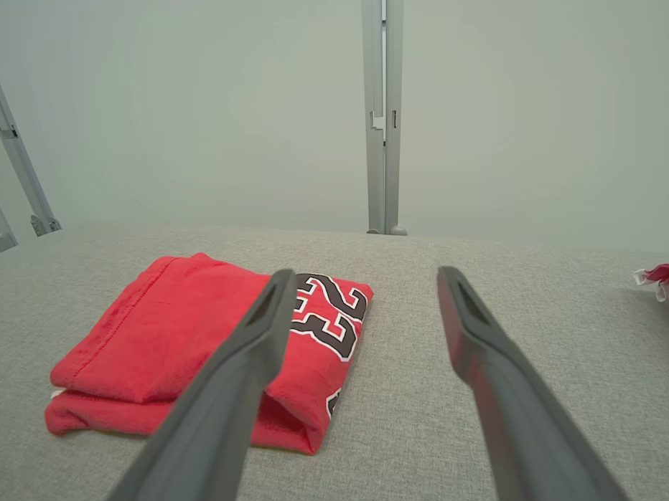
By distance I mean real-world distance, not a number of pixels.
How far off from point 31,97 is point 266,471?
1.18 meters

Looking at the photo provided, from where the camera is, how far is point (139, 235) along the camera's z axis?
1.859ft

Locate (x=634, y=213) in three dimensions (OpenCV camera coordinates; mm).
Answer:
(620, -77, 685)

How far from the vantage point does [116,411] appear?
0.25 meters

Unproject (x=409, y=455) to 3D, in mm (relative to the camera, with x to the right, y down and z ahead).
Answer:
(47, 128, 217)

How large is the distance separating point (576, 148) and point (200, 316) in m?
0.74

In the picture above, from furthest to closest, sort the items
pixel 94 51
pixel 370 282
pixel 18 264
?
1. pixel 94 51
2. pixel 18 264
3. pixel 370 282

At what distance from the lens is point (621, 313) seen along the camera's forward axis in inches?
12.42

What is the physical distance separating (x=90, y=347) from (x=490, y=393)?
306 mm

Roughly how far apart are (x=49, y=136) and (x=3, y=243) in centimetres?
33.2

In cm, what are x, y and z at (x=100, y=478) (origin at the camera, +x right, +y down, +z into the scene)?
(-15.0, 14.6, 22.6)

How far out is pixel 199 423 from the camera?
6.2 centimetres

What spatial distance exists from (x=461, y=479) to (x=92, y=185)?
3.851 feet

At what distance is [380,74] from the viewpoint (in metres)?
0.71

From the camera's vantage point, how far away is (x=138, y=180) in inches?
38.55

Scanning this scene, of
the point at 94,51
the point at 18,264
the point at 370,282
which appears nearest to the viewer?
the point at 370,282

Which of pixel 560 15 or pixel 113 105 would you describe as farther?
pixel 113 105

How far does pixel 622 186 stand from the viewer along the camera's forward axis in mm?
672

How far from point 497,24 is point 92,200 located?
1.13 metres

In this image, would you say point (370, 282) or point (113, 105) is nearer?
point (370, 282)

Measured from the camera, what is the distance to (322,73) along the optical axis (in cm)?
73.4

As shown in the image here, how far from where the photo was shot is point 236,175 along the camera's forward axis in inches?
35.11

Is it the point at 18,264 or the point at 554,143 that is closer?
the point at 18,264
